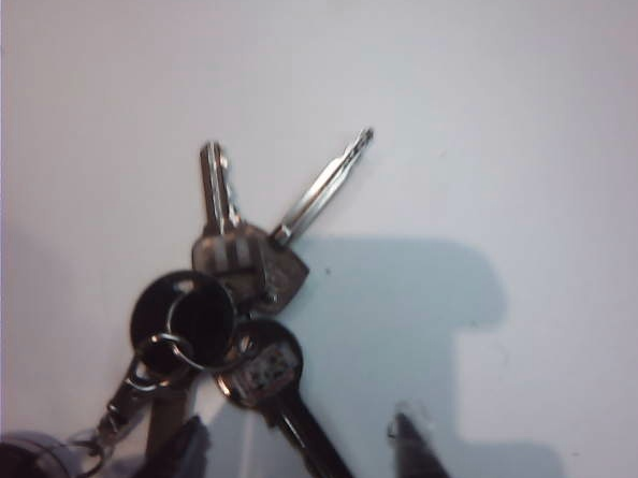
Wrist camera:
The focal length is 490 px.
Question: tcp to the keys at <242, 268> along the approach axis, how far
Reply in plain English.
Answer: The along-axis distance from the fingertips to the keys at <242, 268> works out to 4.3 centimetres.

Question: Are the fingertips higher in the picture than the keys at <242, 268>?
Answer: No.

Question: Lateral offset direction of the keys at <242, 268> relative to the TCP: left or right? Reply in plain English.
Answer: With respect to the fingers, the keys at <242, 268> is located on the left.

